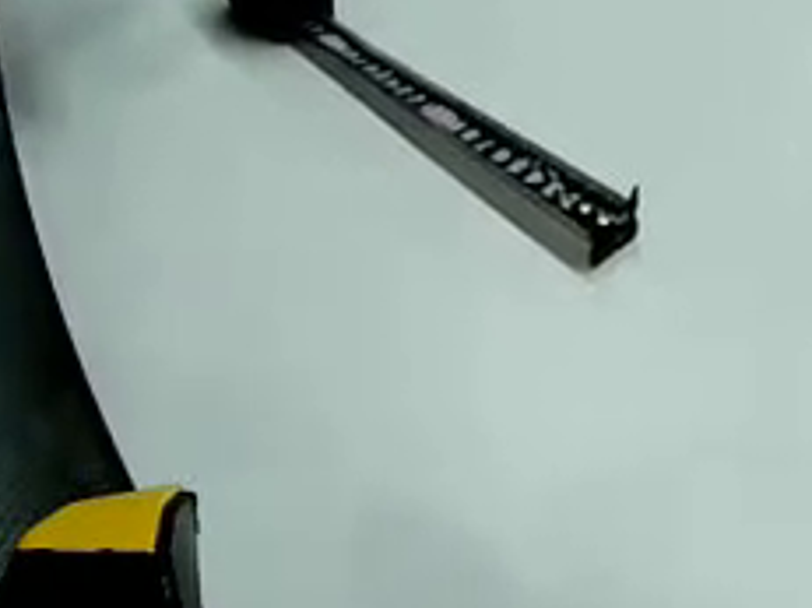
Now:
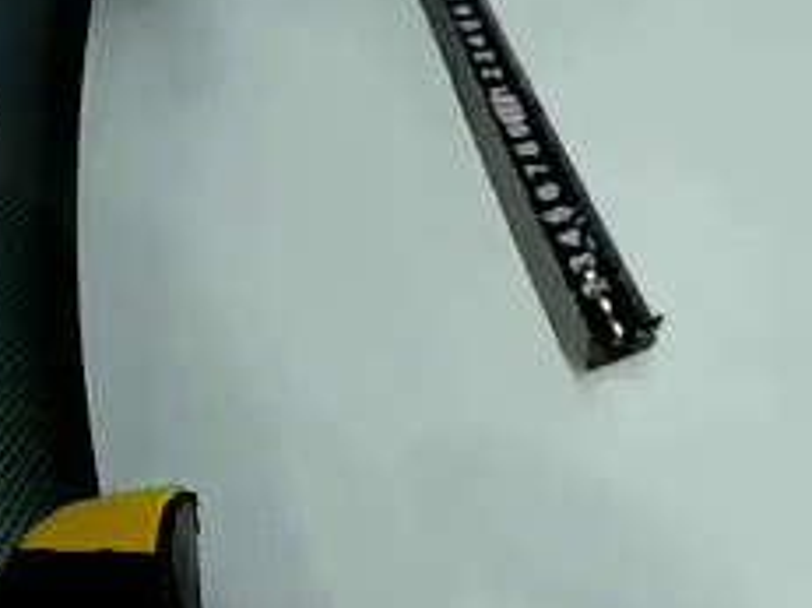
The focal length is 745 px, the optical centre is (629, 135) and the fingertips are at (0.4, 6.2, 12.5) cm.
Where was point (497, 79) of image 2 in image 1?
[421, 101]
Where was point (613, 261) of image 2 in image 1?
[577, 179]
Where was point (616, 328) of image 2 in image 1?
[602, 220]
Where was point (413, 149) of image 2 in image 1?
[361, 177]
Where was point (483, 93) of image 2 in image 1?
[413, 113]
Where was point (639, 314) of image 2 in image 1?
[616, 202]
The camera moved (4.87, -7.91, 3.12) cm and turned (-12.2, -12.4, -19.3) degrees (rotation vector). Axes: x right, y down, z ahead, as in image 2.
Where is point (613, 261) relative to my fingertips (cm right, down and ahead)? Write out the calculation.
Match in image 1: (577, 179)
Lens distortion: small
Without the rotation = (577, 179) rotated by (12.2, 12.4, 19.3) degrees = (752, 29)
Parallax in y = 29 - 261 = -232 px
Pixels from centre = 29 - 135 = -106 px
Depth = (focal length * move down - pixels from centre * move ahead) / parallax = (745 * (-7.91) - (-106) * 3.12) / (-232) = (-5892.95 - (-330.72)) / (-232) = -5562.23 / (-232) = 24.0 cm
Right of the camera = (x - centre x) * depth / focal length = (613 - 629) * 24.0 / 745 = -0.5 cm
Down from the camera = (y - centre y) * depth / focal length = (261 - 135) * 24.0 / 745 = 4.1 cm
Offset = (right, down, depth) - fingertips = (-0.5, 4.1, 24.0) - (0.4, 6.2, 12.5) = (-0.9, -2.1, 11.5) cm
If I closed now, would that point be between the fingertips? no
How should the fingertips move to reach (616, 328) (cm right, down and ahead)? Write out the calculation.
Match in image 1: (602, 220)
Lens distortion: small
Without the rotation = (602, 220) rotated by (12.2, 12.4, 19.3) degrees = (762, 77)
Parallax in y = 77 - 328 = -251 px
Pixels from centre = 77 - 135 = -58 px
Depth = (focal length * move down - pixels from centre * move ahead) / parallax = (745 * (-7.91) - (-58) * 3.12) / (-251) = (-5892.95 - (-180.96)) / (-251) = -5711.99 / (-251) = 22.8 cm
Right of the camera = (x - centre x) * depth / focal length = (616 - 629) * 22.8 / 745 = -0.4 cm
Down from the camera = (y - centre y) * depth / focal length = (328 - 135) * 22.8 / 745 = 5.9 cm
Offset = (right, down, depth) - fingertips = (-0.4, 5.9, 22.8) - (0.4, 6.2, 12.5) = (-0.8, -0.3, 10.3) cm
If I closed now, would that point be between the fingertips? no
